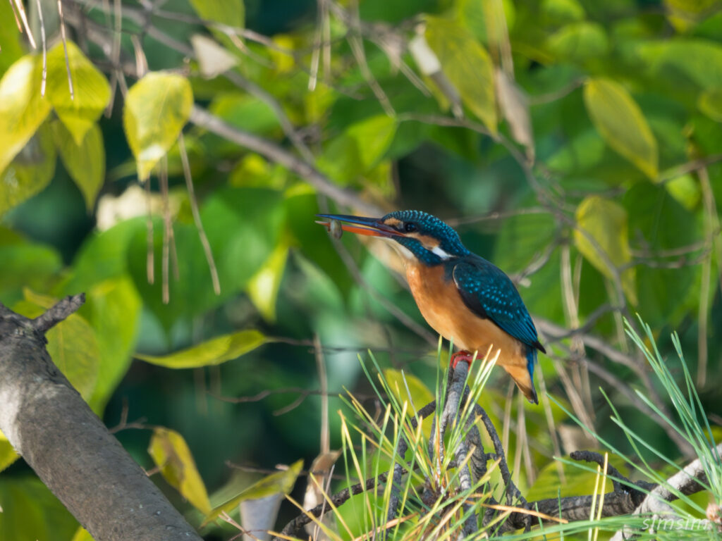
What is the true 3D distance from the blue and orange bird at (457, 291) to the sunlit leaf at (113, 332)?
~10.9 inches
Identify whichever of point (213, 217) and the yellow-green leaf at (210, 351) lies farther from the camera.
point (213, 217)
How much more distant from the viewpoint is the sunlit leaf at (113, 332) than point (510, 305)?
~6.1 inches
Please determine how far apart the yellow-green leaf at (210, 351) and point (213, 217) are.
~8.3 inches
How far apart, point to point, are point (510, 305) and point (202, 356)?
~7.1 inches
